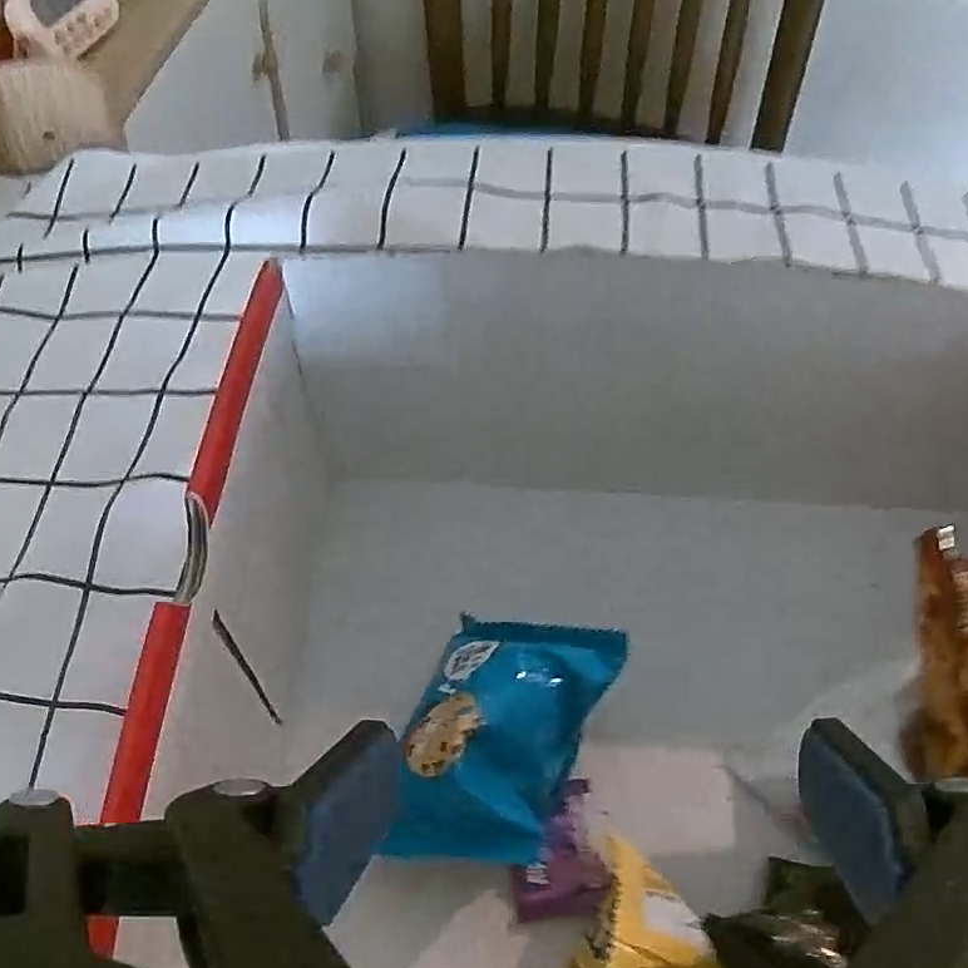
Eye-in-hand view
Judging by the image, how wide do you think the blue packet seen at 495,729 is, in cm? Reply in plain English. The real width of the blue packet seen at 495,729 is roughly 4.6 centimeters.
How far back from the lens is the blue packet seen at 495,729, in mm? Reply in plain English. The z-distance from the camera to the blue packet seen at 495,729 is 239 millimeters.
